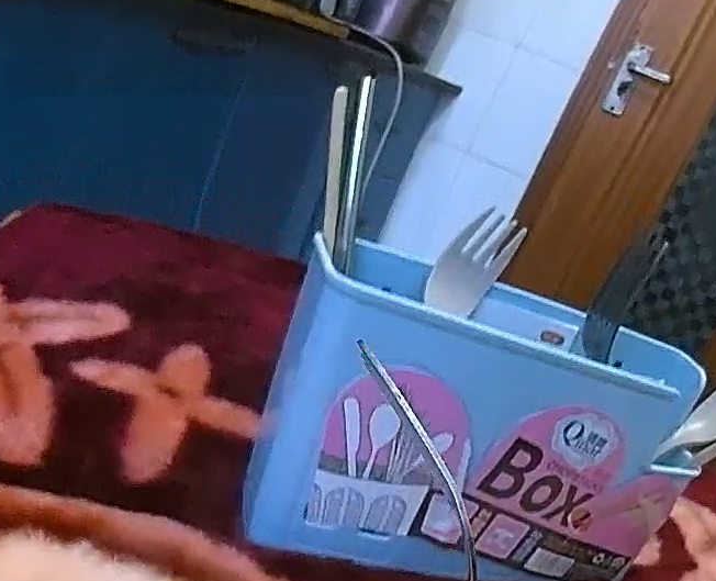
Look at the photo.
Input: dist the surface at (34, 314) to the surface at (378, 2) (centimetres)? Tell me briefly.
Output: approx 127.2 centimeters
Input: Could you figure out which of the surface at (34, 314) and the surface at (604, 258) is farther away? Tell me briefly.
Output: The surface at (604, 258) is deeper.
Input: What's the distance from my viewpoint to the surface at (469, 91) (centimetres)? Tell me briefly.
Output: It's 161.9 centimeters away.
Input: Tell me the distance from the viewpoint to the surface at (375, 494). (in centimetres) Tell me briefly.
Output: Close to 24.0 centimeters.
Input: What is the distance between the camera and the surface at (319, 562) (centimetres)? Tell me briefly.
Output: 24.1 centimeters.
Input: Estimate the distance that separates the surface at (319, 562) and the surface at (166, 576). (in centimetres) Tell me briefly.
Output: It's about 6.1 centimeters.
